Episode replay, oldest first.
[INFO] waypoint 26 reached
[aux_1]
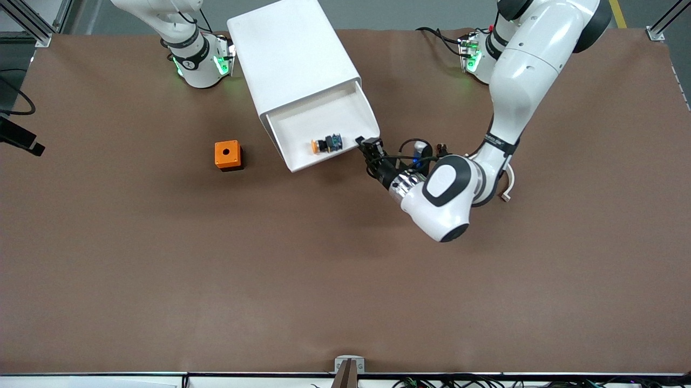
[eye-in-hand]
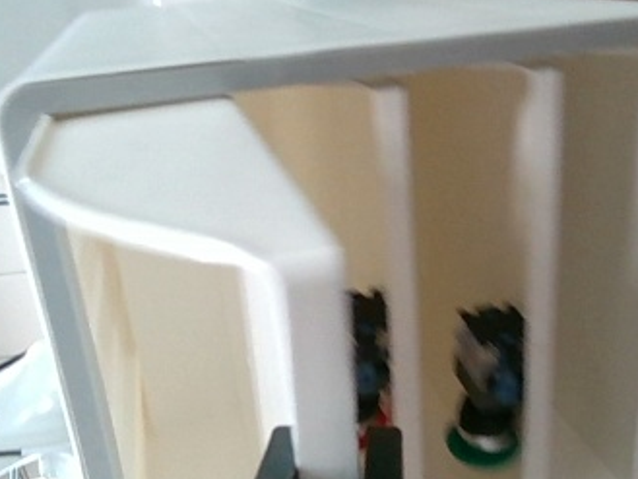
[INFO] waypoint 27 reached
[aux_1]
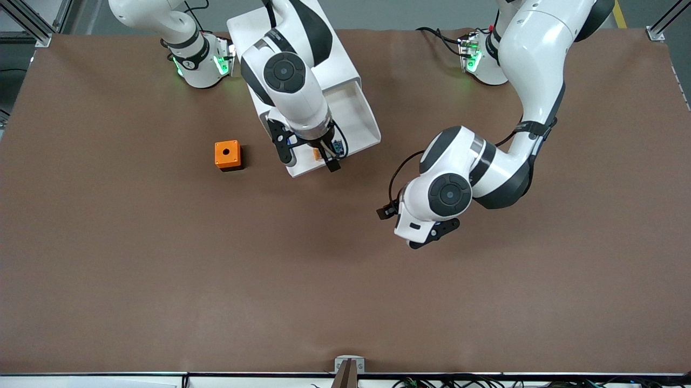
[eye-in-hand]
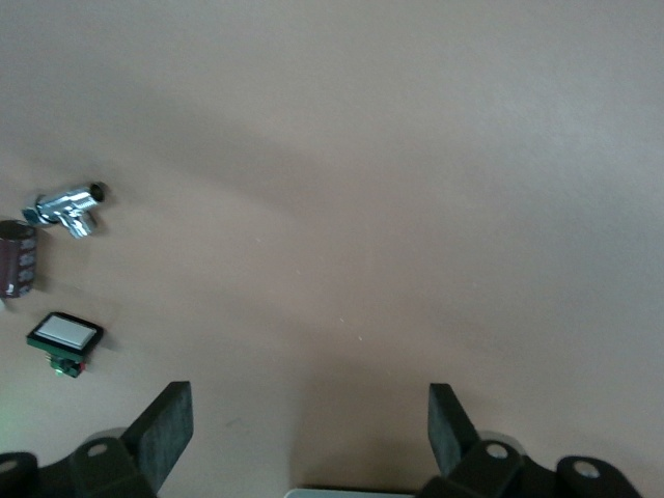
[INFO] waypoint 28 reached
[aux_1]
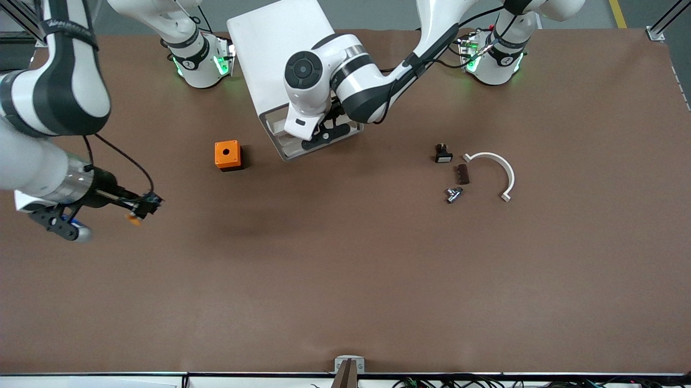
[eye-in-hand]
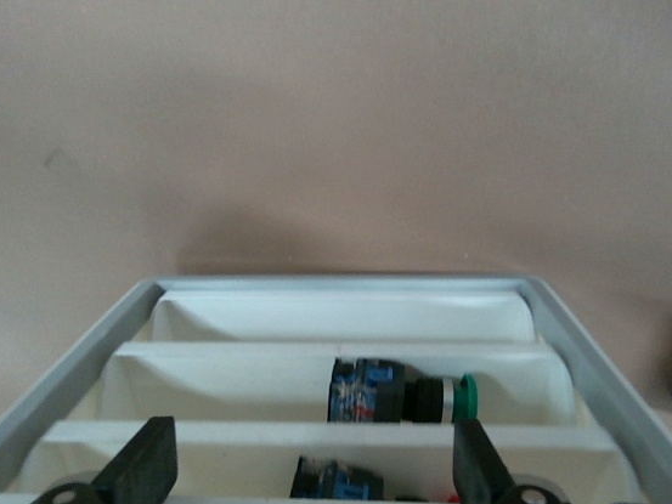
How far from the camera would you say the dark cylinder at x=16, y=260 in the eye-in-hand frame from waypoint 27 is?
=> Approximately 32.4 centimetres.
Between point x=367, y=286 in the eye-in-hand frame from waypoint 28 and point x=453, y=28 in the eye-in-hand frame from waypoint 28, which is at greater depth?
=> Point x=367, y=286 in the eye-in-hand frame from waypoint 28 sits farther back.
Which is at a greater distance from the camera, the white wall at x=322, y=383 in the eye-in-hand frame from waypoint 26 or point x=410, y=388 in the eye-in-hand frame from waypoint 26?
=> Point x=410, y=388 in the eye-in-hand frame from waypoint 26 is more distant.
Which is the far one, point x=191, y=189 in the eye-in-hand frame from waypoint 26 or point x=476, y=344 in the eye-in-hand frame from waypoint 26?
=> The farther one is point x=476, y=344 in the eye-in-hand frame from waypoint 26.
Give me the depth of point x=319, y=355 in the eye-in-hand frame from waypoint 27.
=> Its depth is about 37.2 centimetres.
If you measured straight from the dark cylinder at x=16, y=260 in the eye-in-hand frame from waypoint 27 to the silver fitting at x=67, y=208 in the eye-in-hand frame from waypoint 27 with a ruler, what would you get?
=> Just about 7.3 centimetres.
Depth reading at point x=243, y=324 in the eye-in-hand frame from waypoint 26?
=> The depth is 39.9 centimetres.
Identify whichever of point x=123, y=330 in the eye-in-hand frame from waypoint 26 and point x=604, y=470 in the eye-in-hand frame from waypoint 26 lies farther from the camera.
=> Farther: point x=604, y=470 in the eye-in-hand frame from waypoint 26
